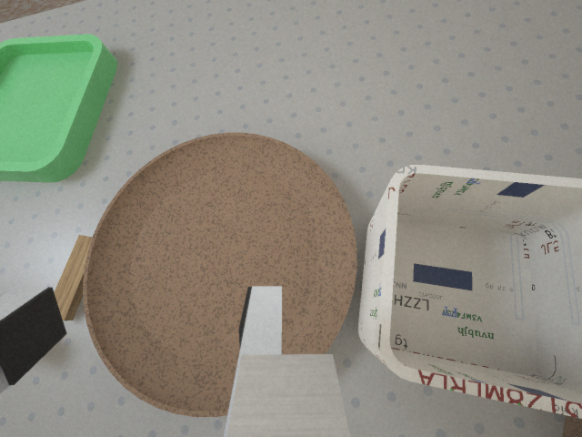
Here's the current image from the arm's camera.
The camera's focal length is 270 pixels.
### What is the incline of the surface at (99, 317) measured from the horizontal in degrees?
about 39 deg

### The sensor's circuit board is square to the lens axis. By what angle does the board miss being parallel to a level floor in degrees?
about 20 deg

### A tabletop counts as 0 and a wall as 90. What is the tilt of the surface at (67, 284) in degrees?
about 0 deg

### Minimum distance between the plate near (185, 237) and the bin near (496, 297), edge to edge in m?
about 0.006 meters

